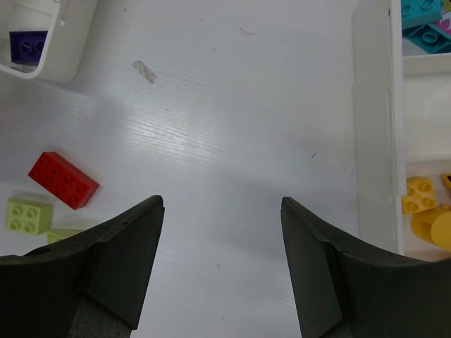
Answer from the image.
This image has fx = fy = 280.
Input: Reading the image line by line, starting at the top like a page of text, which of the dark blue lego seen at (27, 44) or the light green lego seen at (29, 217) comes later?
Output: The light green lego
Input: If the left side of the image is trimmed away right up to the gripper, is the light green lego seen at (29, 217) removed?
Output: Yes
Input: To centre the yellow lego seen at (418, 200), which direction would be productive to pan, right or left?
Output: Right
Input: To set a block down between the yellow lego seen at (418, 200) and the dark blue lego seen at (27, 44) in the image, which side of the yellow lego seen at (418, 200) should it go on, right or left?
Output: Left
